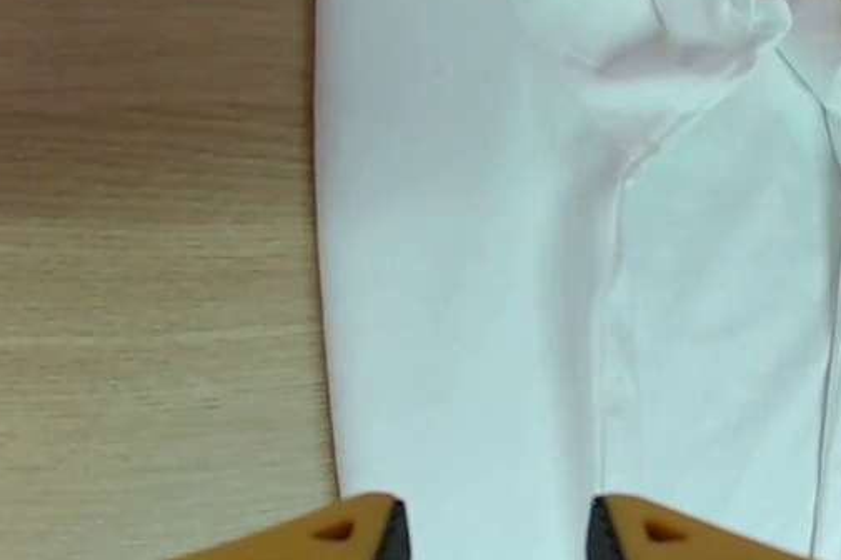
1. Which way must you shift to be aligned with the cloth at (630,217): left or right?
right
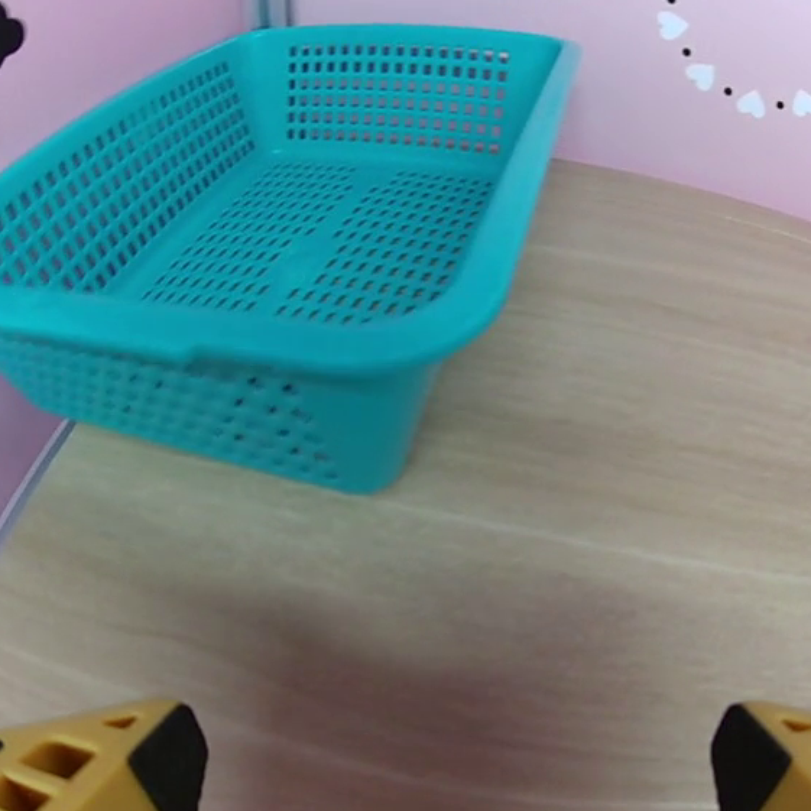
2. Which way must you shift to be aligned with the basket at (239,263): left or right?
left
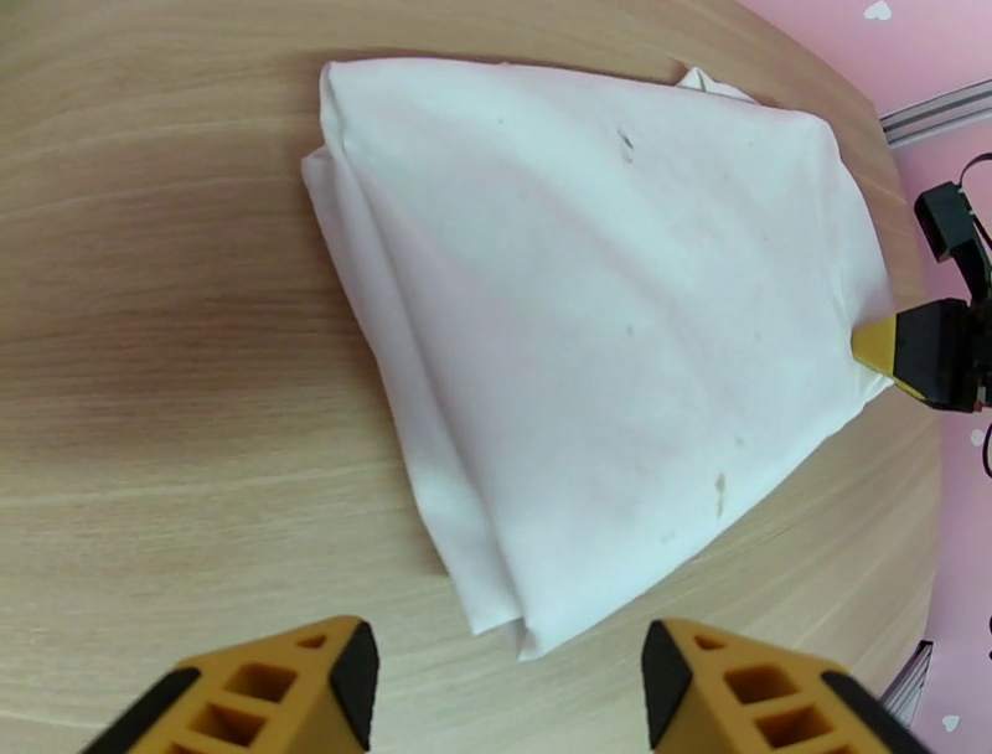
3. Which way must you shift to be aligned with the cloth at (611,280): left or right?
right
